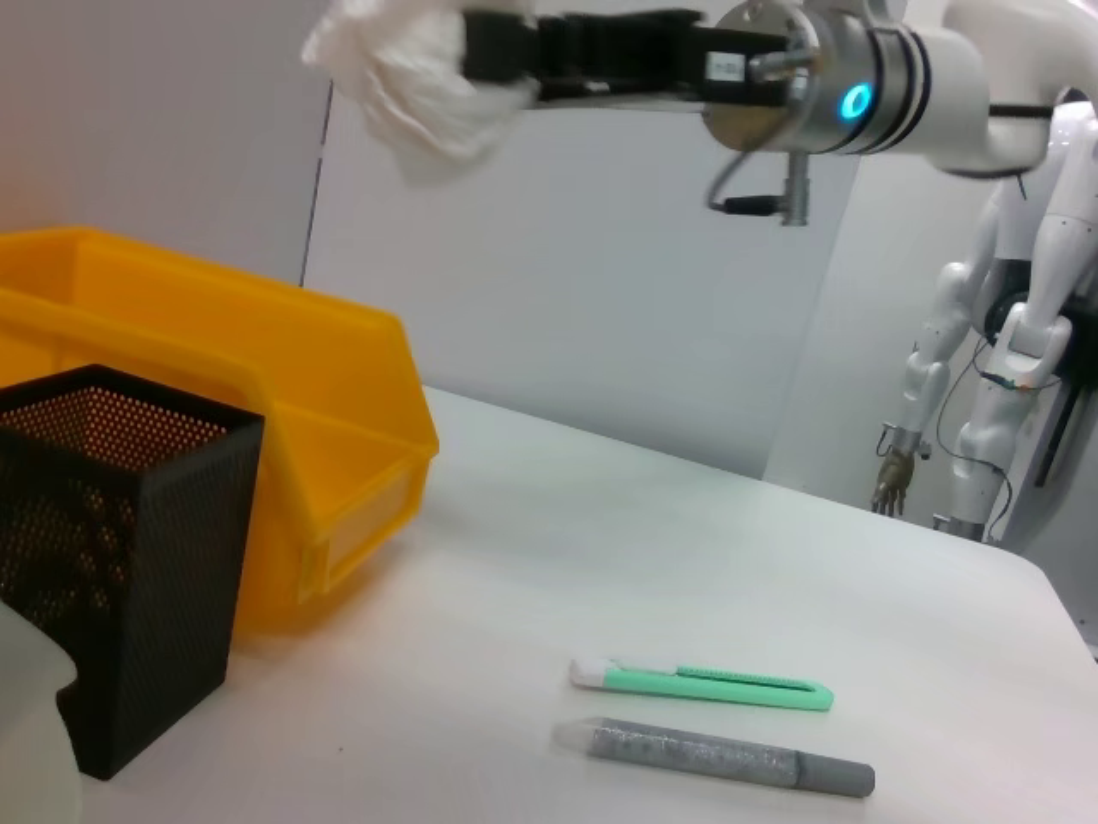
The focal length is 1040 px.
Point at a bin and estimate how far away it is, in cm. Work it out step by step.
Location: (225, 430)
Opposite edges: (131, 376), (131, 759)
Size in pixels = 759 - 376 = 383 px
Actual size ≈ 13.4 cm
Depth = focal length * actual size / size in pixels = 1040 * 13.4 / 383 = 36.4 cm
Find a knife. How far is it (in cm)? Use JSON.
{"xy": [700, 685], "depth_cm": 46.9}
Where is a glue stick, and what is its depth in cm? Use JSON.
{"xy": [711, 756], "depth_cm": 41.8}
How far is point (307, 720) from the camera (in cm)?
39.6
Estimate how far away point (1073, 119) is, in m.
1.886
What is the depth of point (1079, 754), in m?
0.507
